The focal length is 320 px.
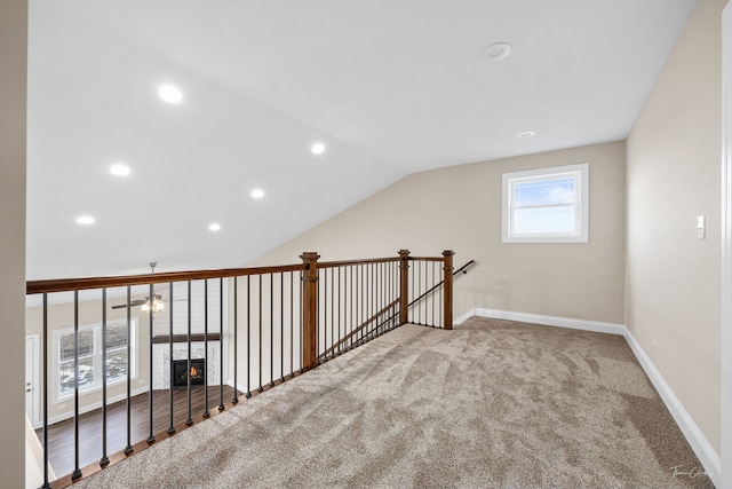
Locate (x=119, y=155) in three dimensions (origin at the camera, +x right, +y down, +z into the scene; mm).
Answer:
(-2291, -829, 2959)

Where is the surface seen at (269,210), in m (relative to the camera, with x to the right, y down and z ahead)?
(-1.56, -0.55, 5.12)

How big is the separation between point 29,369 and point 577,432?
8366 mm

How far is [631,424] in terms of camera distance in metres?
1.97

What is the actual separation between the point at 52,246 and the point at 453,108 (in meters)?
4.88

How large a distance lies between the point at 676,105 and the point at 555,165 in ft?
7.84

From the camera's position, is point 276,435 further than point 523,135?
No

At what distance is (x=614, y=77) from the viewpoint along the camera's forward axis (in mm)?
2508

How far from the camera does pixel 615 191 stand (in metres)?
3.98

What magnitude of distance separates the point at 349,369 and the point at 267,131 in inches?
99.5

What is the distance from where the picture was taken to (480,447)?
175 centimetres

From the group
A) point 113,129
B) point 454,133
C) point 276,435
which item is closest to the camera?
point 276,435

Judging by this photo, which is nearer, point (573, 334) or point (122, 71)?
point (122, 71)

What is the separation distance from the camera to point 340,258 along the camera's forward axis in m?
6.56

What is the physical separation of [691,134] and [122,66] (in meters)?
3.67

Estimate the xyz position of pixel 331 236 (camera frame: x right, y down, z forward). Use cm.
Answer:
(-73, -17, 664)

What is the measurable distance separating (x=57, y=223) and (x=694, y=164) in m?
5.49

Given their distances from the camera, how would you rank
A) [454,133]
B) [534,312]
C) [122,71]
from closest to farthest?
[122,71] < [454,133] < [534,312]

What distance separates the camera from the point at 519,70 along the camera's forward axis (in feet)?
7.88

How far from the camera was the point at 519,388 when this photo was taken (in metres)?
2.43

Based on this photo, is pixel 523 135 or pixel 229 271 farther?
pixel 523 135

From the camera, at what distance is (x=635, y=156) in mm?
3328

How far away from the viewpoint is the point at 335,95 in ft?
9.24
